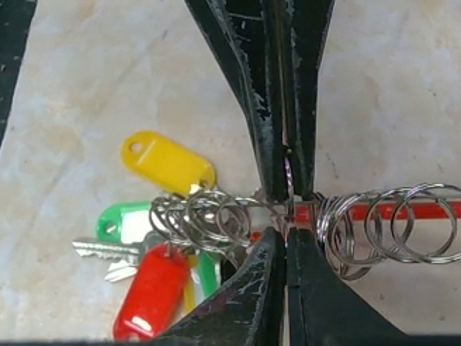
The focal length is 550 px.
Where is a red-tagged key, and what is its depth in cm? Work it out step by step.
Location: (146, 311)
Edge pixels: (131, 287), (177, 307)
Size in the image = √((177 - 131)² + (307 - 287)²) = 50 px
True size ≈ 2.1 cm
Distance = focal length × true size / size in the image = 550 × 2.1 / 50 = 23.1 cm
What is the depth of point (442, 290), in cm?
24.7
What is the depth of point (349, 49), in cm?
28.8
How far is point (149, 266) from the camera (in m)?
0.230
